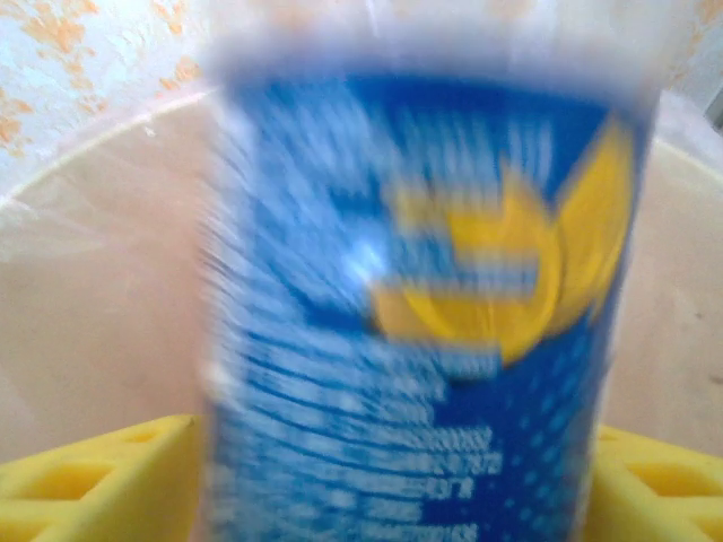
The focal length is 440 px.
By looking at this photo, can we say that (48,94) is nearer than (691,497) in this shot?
No

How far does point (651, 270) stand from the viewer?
6.84 inches

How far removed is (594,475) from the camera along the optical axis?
66 millimetres

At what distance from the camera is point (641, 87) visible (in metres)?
0.342

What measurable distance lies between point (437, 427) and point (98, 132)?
0.510 feet

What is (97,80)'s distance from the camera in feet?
0.963

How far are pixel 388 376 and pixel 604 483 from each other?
0.036 m

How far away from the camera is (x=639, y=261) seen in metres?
0.177

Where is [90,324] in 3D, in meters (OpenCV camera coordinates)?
(-0.105, 0.022, 0.168)

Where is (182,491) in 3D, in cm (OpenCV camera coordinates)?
(-3.2, 4.0, 7.7)

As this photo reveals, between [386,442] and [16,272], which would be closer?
[386,442]

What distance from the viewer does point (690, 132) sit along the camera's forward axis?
15.1cm

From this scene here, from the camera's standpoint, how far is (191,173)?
7.18 inches

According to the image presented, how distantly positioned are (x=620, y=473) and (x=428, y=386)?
3.3 cm

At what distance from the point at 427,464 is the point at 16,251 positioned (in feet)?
0.481

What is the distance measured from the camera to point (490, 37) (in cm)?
29.3

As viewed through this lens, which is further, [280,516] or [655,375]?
[655,375]
